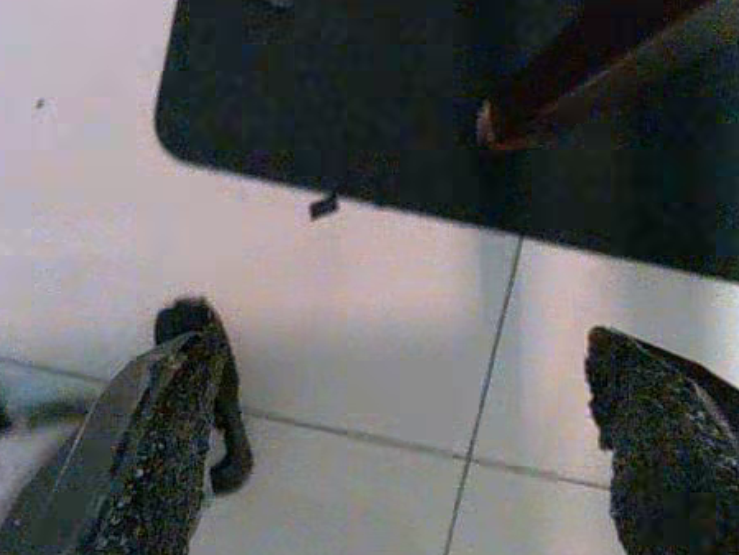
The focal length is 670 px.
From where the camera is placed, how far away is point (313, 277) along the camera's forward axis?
0.68m

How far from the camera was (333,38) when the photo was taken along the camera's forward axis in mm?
670

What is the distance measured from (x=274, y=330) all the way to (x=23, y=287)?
0.826 ft

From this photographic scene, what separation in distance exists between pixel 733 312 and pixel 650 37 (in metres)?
0.49

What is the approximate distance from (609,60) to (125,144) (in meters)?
0.48

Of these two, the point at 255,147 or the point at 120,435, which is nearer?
the point at 120,435

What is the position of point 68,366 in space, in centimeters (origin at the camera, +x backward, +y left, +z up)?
(-64.7, 29.8, -8.8)

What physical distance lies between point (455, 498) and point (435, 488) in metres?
0.02

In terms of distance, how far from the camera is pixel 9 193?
2.159 feet

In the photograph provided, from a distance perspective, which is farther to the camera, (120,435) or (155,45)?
(155,45)

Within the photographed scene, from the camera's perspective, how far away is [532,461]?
0.71 meters

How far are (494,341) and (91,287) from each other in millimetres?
410

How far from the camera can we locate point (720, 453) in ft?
0.27

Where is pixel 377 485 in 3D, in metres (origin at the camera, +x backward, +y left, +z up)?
(-0.699, -0.008, -0.217)

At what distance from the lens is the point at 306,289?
67.9 centimetres

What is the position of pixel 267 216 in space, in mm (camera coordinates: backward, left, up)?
(-672, 104, 62)

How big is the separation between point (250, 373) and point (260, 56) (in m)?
0.32

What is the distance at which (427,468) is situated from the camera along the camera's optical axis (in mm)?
701

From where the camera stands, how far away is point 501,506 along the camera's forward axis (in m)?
0.71

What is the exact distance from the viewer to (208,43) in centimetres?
66.9
